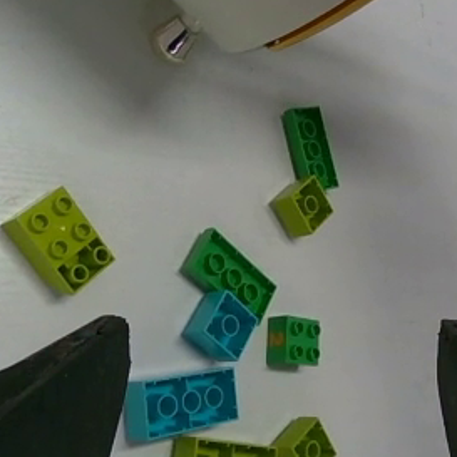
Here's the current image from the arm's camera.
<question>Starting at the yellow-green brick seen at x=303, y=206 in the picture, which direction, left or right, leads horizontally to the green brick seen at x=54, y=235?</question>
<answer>left</answer>
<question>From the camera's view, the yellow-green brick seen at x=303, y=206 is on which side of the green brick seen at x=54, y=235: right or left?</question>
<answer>right</answer>
